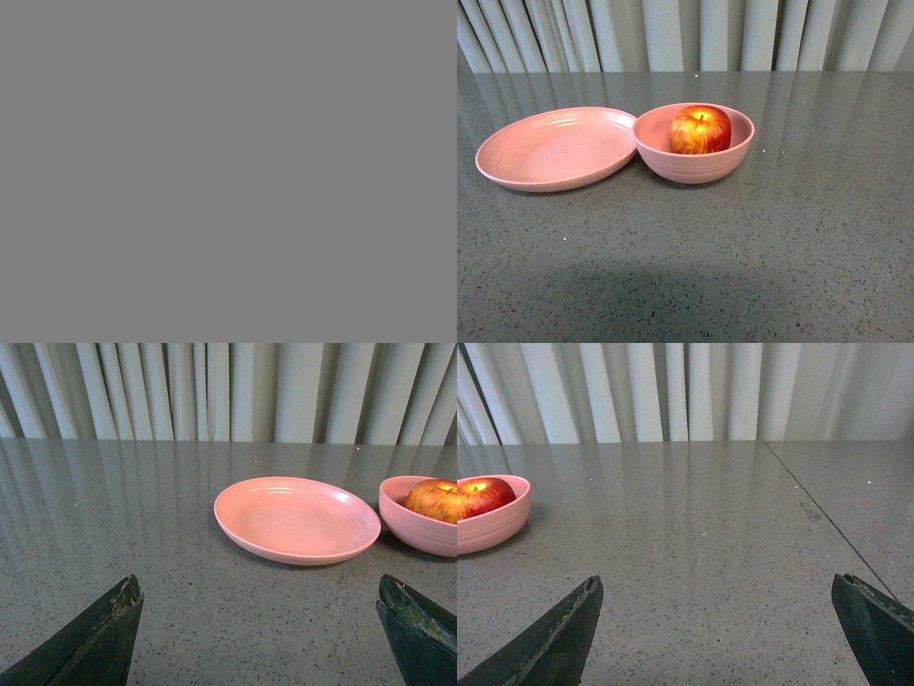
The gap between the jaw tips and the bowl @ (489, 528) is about 292 mm.
